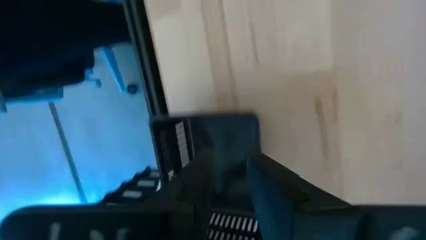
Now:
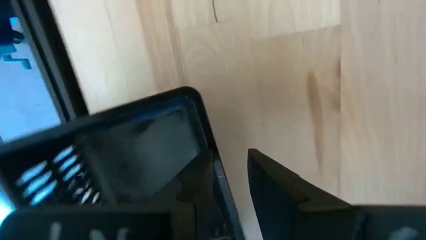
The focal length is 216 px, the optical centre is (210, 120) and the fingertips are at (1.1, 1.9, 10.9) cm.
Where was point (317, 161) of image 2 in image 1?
[323, 157]
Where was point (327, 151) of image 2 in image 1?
[330, 150]
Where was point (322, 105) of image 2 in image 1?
[326, 119]
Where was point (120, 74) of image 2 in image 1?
[194, 91]
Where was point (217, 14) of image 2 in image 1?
[258, 58]
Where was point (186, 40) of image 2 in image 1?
[238, 73]
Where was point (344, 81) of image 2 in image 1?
[339, 105]
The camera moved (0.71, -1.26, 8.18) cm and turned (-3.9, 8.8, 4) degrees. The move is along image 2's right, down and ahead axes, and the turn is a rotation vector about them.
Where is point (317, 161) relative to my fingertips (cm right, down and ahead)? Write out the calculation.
In image 1: (323, 157)
Lens distortion: small
Corrected for the turn = (323, 157) rotated by (3.9, -8.8, -4) degrees = (285, 134)
Disparity in x = 285 − 317 = -32 px
Pixels from centre = 285 − 210 = 75 px
Depth = (focal length × move right − pixels from centre × move ahead) ÷ disparity = (216 × 0.71 − 75 × 8.18) ÷ (-32) = (153.36 − 613.5) ÷ (-32) = -460.14 ÷ (-32) = 14.4 cm
Right of the camera = (x − centre x) × depth ÷ focal length = (317 − 210) × 14.4 ÷ 216 = 7.1 cm
Down from the camera = (y − centre y) × depth ÷ focal length = (161 − 120) × 14.4 ÷ 216 = 2.7 cm
Offset = (right, down, depth) − fingertips = (7.1, 2.7, 14.4) − (1.1, 1.9, 10.9) = (6.0, 0.8, 3.5) cm
Between the fingers? no
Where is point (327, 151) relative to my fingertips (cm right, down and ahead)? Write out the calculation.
In image 1: (330, 150)
Lens distortion: small
Corrected for the turn = (330, 150) rotated by (3.9, -8.8, -4) degrees = (290, 127)
Disparity in x = 290 − 327 = -37 px
Pixels from centre = 290 − 210 = 80 px
Depth = (focal length × move right − pixels from centre × move ahead) ÷ disparity = (216 × 0.71 − 80 × 8.18) ÷ (-37) = (153.36 − 654.4) ÷ (-37) = -501.04 ÷ (-37) = 13.5 cm
Right of the camera = (x − centre x) × depth ÷ focal length = (327 − 210) × 13.5 ÷ 216 = 7.3 cm
Down from the camera = (y − centre y) × depth ÷ focal length = (151 − 120) × 13.5 ÷ 216 = 1.9 cm
Offset = (right, down, depth) − fingertips = (7.3, 1.9, 13.5) − (1.1, 1.9, 10.9) = (6.2, 0.0, 2.6) cm
Between the fingers? no
